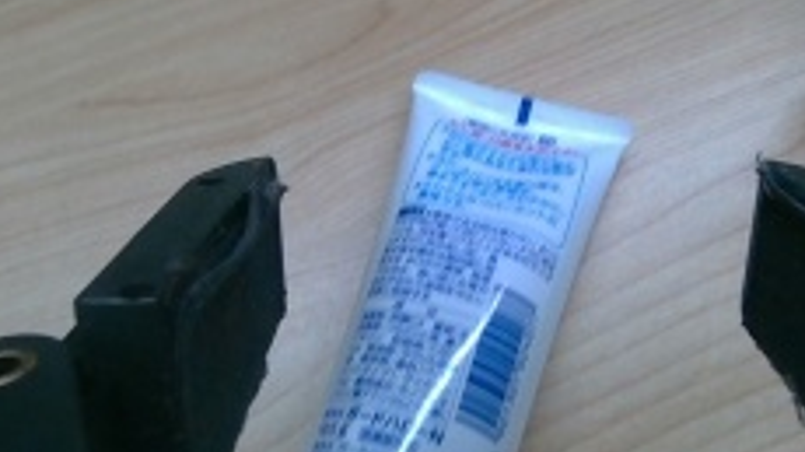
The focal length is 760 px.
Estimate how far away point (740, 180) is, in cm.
20.9
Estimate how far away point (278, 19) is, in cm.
24.2
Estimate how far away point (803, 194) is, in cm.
9.0
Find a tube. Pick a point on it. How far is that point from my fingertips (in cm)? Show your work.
Where the fingertips would meet: at (509, 219), depth ≈ 11.4 cm
Tube: at (463, 331), depth ≈ 15.8 cm
Forward = object depth − fingertip depth = 15.8 − 11.4 = 4.4 cm
Right of the fingertips ≈ -0.6 cm
Down from the fingertips ≈ 2.6 cm
Total distance = √(forward² + right² + down²) = √(4.4² + (-0.6)² + 2.6²) = 5.1 cm
